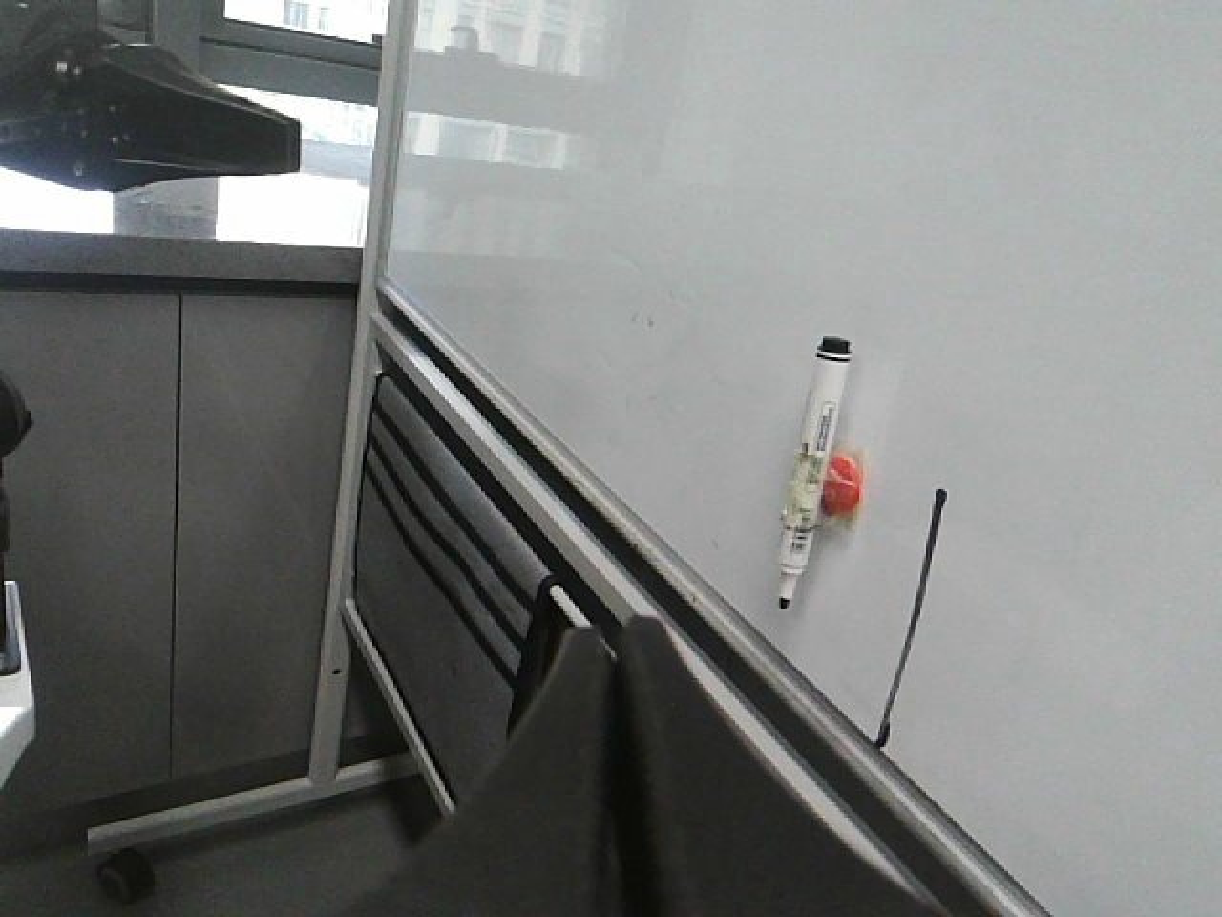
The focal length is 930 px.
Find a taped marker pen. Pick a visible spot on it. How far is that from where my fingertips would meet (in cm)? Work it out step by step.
Where the fingertips would meet: at (623, 693), depth ≈ 11.7 cm
Taped marker pen: at (799, 516), depth ≈ 46.2 cm
Ahead = object depth − fingertip depth = 46.2 − 11.7 = 34.5 cm
Right of the fingertips ≈ 8.9 cm
Down from the fingertips ≈ 0.7 cm
Total distance = √(ahead² + right² + down²) = √(34.5² + 8.9² + 0.7²) = 35.6 cm
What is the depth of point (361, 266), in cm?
101.0
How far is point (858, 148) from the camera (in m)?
0.429
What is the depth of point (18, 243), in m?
0.855
